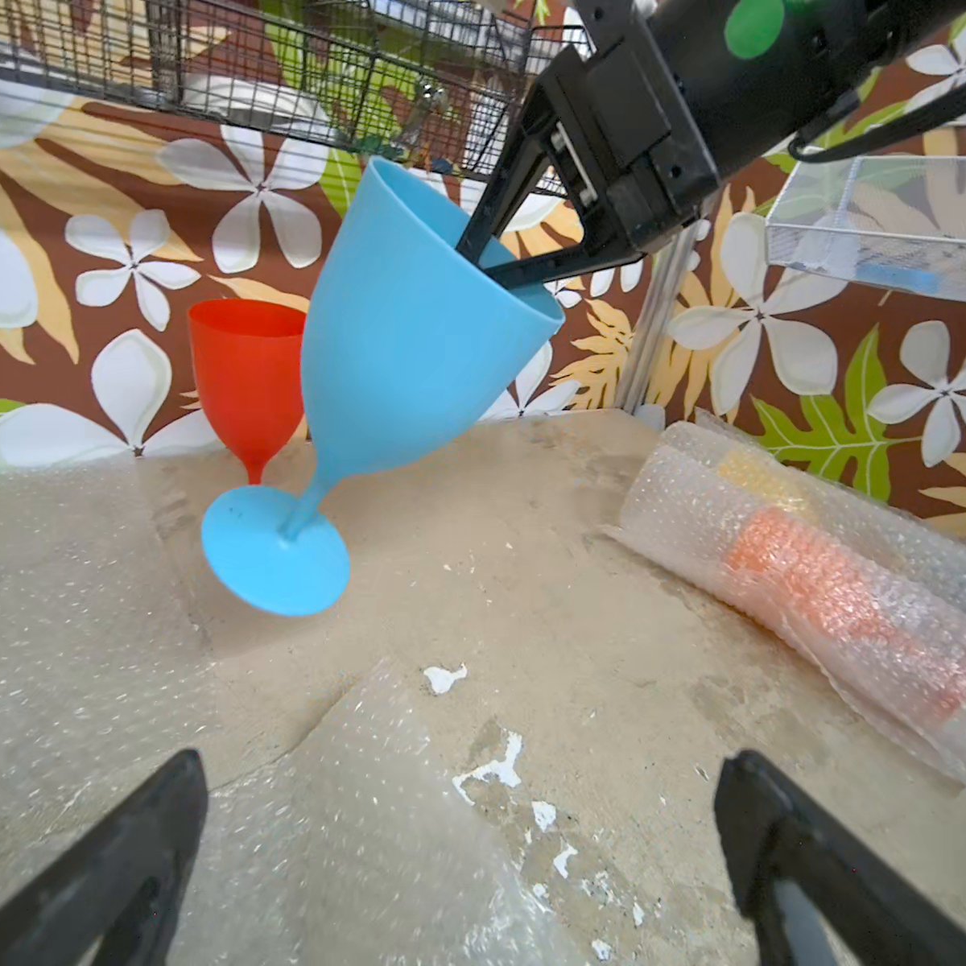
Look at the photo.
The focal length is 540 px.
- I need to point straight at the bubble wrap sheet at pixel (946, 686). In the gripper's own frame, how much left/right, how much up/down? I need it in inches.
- 12.8in right; 7.7in down.
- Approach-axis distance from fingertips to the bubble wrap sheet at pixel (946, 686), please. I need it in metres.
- 0.204m.
